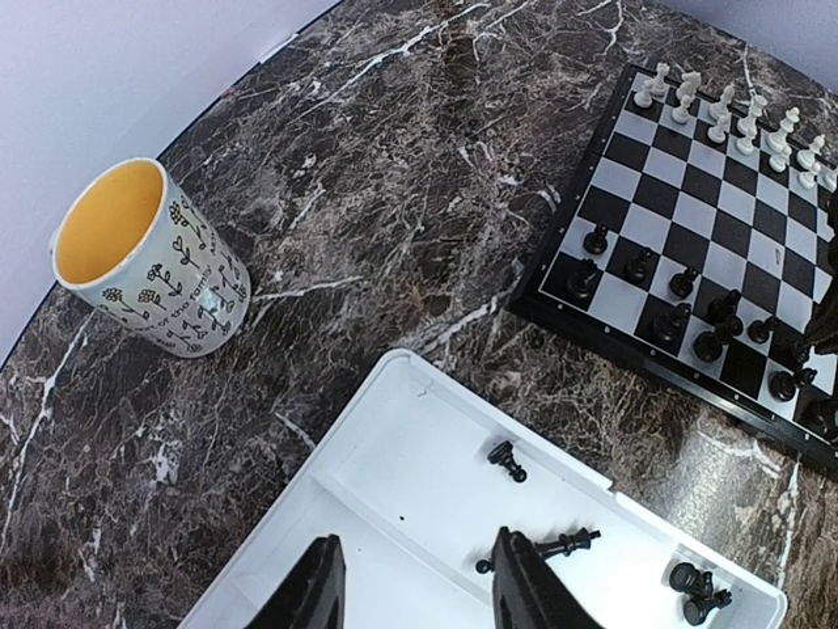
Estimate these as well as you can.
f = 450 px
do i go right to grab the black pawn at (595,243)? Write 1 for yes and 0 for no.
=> 1
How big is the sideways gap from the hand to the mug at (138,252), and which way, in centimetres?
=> left 13.7 centimetres
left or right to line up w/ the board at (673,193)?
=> right
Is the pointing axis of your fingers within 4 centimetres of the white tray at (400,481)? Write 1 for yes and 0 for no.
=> 0
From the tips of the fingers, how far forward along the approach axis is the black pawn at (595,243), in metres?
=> 0.198 metres
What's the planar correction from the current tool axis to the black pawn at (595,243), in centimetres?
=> right 11.4 centimetres / up 2.2 centimetres
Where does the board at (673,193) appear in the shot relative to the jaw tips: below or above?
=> above
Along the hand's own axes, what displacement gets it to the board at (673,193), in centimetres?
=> right 18.8 centimetres / up 5.5 centimetres / forward 22.8 centimetres
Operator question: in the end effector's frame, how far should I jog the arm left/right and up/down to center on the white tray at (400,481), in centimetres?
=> left 0.8 centimetres / down 9.8 centimetres
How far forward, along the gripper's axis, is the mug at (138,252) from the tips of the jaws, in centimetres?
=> 12.7 centimetres
